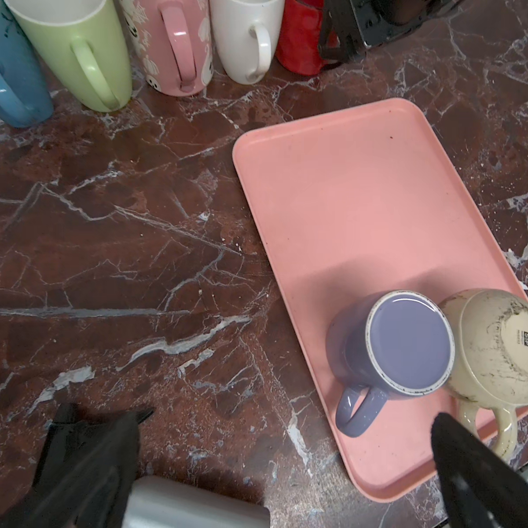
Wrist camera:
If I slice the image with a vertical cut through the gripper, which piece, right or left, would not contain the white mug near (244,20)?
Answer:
right
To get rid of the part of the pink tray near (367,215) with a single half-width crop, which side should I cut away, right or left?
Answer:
right
